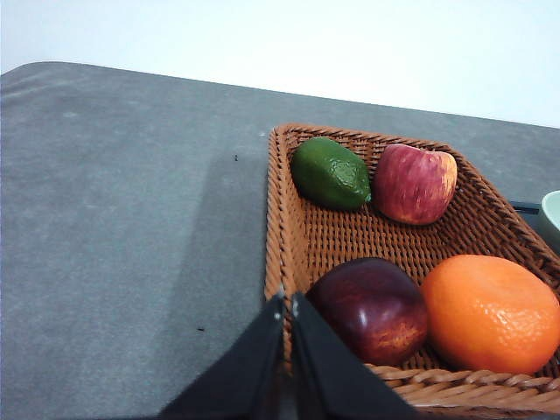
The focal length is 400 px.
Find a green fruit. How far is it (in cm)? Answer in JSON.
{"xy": [332, 173], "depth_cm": 35.0}
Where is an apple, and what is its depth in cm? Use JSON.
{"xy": [416, 183], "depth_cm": 33.5}
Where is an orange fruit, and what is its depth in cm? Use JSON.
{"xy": [490, 311], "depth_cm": 21.2}
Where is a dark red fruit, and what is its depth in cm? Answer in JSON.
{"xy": [372, 308], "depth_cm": 20.0}
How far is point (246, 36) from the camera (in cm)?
66.1
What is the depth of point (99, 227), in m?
0.33
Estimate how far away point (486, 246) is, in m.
0.32
